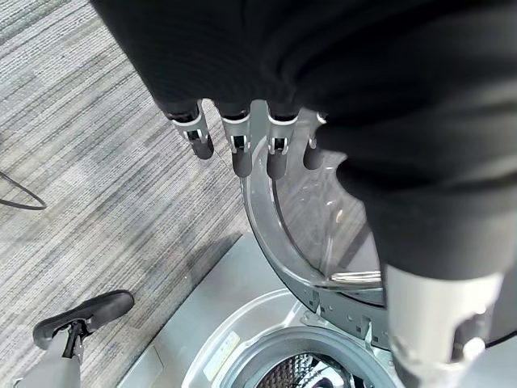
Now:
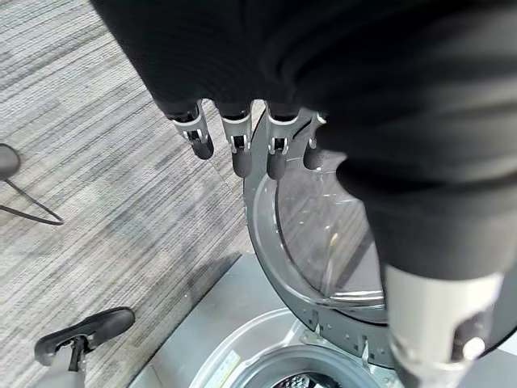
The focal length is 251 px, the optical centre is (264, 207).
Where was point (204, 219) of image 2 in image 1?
[201, 199]
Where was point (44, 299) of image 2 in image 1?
[38, 284]
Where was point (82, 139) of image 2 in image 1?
[63, 115]
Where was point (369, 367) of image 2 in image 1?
[372, 349]
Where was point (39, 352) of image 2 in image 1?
[37, 336]
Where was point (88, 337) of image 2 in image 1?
[86, 321]
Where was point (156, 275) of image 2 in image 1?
[153, 257]
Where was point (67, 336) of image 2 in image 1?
[65, 320]
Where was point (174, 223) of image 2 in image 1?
[169, 203]
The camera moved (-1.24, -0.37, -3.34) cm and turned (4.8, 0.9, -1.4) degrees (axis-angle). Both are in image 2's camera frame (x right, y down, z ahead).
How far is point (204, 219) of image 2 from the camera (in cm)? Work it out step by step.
Match in image 1: (201, 199)
Lens distortion: small
Corrected for the turn = (201, 199) rotated by (-4.8, -0.9, 1.4) degrees = (197, 218)
Shift in x = 197 - 204 = -7 px, too small to triangulate
Depth ≈ 67.7 cm
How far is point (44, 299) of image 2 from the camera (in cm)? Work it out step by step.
Match in image 1: (38, 284)
Lens distortion: small
Corrected for the turn = (38, 284) rotated by (-4.8, -0.9, 1.4) degrees = (22, 303)
Shift in x = 22 - 44 = -22 px
Pixels from centre = 22 - 264 = -242 px
Depth = (focal length × move right - pixels from centre × move ahead) / shift = (251 × (-1.24) - (-242) × (-3.34)) / (-22) = (-311.24 - 808.28) / (-22) = -1119.52 / (-22) = 50.9 cm
